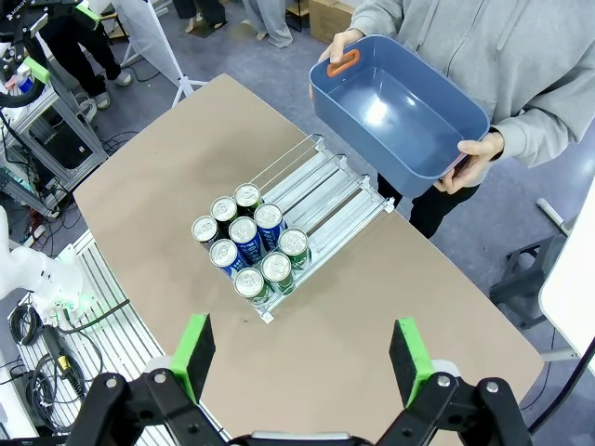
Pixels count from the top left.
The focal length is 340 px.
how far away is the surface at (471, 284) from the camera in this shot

26.1 inches

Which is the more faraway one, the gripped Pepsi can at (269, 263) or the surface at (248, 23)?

I can't find the gripped Pepsi can in this picture.

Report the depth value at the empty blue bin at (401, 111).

23.2 inches

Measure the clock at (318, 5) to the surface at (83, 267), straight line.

I can't see the clock here.

